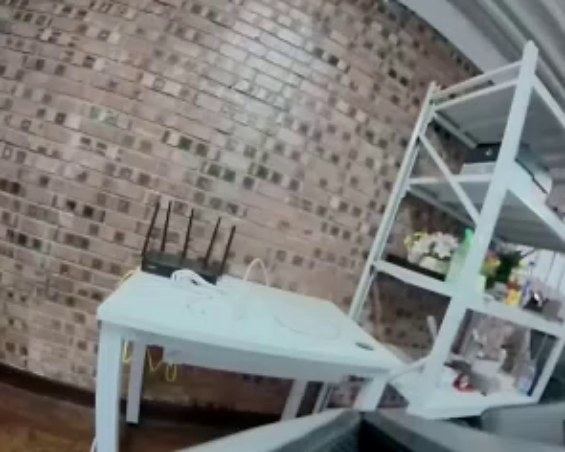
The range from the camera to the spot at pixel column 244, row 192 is 1183 mm.
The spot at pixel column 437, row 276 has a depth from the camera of 983 mm.
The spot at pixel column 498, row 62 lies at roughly 1420 mm from the camera.
